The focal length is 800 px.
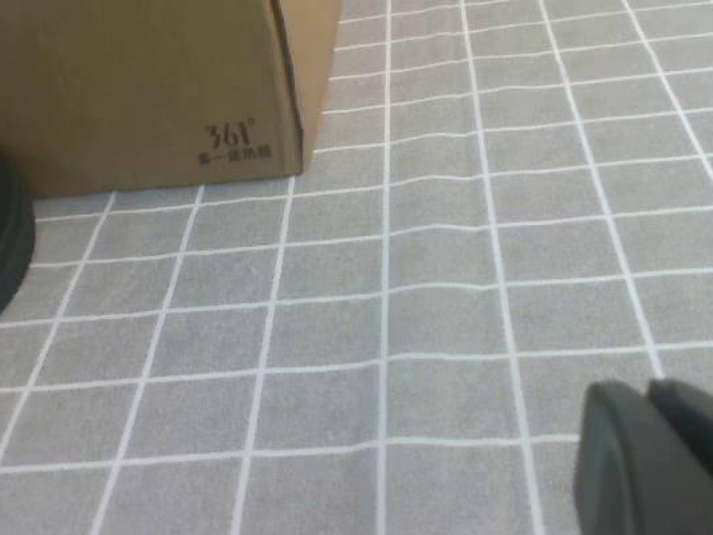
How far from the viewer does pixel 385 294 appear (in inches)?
13.13

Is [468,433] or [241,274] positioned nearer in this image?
[468,433]

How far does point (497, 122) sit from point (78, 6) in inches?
8.26

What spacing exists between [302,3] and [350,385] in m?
0.211

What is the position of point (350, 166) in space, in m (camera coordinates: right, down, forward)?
(-0.003, -0.051, 0.410)

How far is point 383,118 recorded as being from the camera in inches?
17.40

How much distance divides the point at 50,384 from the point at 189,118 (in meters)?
0.142

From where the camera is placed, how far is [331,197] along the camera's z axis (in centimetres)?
39.2

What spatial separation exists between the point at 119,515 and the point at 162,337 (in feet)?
0.277

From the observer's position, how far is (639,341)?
0.298 m

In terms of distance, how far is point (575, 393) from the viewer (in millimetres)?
282

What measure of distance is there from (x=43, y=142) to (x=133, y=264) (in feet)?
0.276

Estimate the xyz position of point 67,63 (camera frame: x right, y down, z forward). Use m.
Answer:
(-0.132, -0.093, 0.369)

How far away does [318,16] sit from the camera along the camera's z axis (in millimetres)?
456

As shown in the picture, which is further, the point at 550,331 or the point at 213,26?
the point at 213,26

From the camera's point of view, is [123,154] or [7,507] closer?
[7,507]

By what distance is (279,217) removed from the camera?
0.385 metres

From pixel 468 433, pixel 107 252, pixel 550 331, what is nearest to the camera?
pixel 468 433

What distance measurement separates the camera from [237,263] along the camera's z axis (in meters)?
0.363

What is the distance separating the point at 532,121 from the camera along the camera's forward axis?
419mm

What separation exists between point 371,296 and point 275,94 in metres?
0.111

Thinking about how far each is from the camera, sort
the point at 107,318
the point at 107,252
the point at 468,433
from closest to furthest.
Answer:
1. the point at 468,433
2. the point at 107,318
3. the point at 107,252

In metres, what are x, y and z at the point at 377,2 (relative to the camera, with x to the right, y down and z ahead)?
(0.014, -0.181, 0.560)
